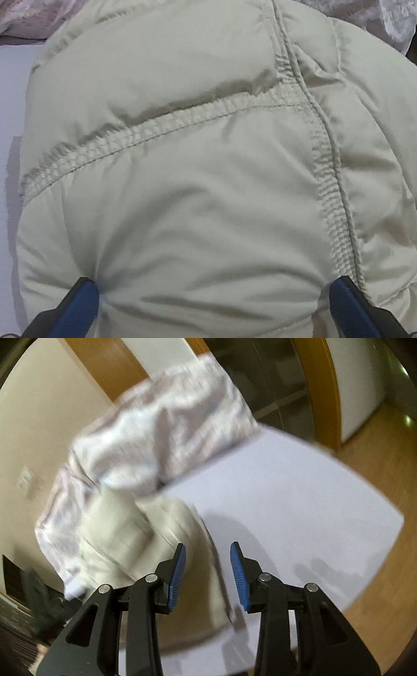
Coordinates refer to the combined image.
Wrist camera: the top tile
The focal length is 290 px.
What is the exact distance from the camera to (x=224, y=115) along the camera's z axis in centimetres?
10.9

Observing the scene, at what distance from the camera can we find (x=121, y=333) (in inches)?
3.71

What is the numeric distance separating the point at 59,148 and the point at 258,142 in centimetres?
8.1

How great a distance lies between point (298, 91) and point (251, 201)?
0.170ft

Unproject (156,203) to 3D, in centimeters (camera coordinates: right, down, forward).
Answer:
(-1.8, 1.2, 9.9)

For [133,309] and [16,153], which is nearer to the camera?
[133,309]

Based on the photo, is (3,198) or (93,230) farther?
(3,198)

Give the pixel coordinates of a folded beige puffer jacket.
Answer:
[218, 161]

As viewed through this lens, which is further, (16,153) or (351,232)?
(16,153)

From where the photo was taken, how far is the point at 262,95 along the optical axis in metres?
0.114

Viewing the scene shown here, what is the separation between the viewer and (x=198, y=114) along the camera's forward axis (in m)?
0.109

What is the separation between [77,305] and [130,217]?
3.7 centimetres

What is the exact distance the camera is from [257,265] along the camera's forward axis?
9.7cm

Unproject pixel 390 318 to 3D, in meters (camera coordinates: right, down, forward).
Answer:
(0.059, 0.046, 0.070)

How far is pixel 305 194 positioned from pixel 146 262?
6.4cm

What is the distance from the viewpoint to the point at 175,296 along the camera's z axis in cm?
9.3

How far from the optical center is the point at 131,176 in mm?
102

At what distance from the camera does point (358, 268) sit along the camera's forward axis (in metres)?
0.105
